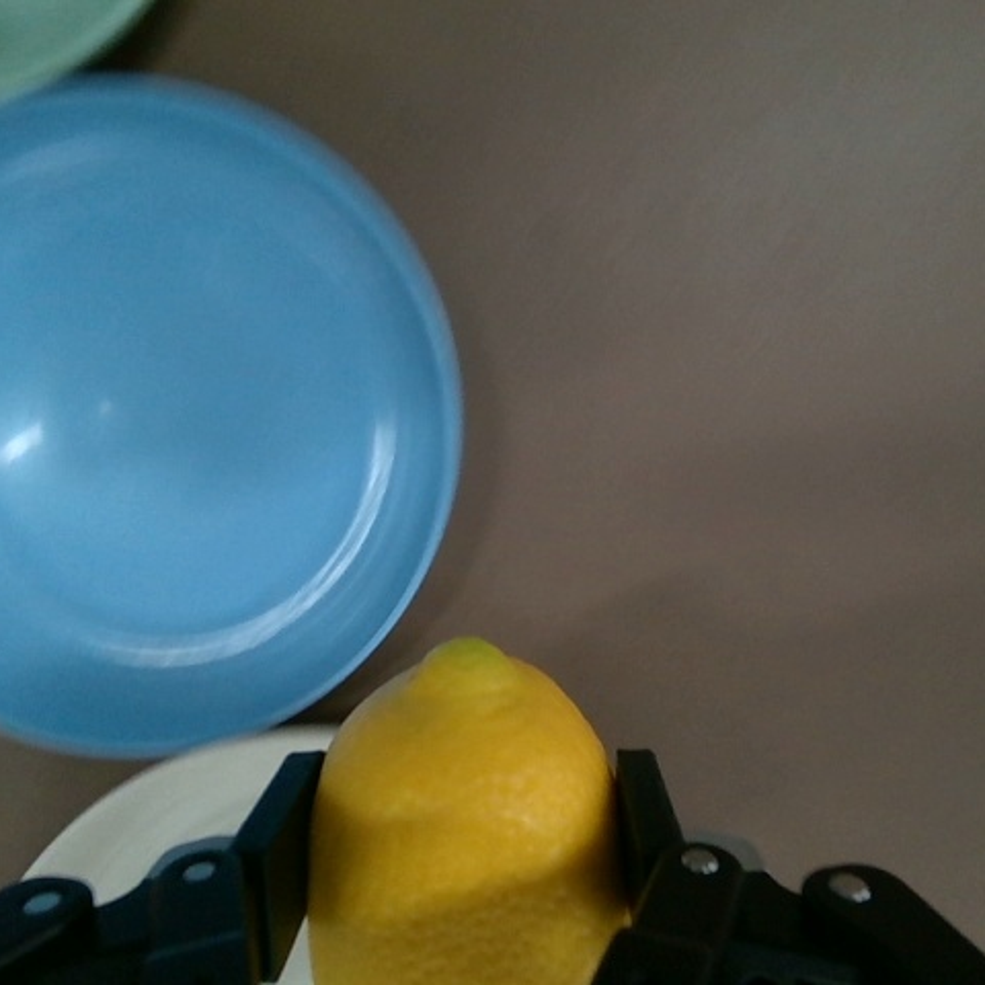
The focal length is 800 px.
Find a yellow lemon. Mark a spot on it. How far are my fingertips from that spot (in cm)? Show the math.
Where the fingertips would meet: pixel (470, 784), depth ≈ 16.4 cm
Yellow lemon: pixel (464, 819), depth ≈ 12.1 cm
Ahead = object depth - fingertip depth = 12.1 - 16.4 = -4.3 cm
Right of the fingertips ≈ 0.2 cm
Down from the fingertips ≈ -1.0 cm
Total distance = √(ahead² + right² + down²) = √((-4.3)² + 0.2² + (-1.0)²) = 4.4 cm
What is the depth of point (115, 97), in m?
0.22
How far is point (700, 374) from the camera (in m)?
0.26
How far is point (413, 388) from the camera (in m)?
0.24
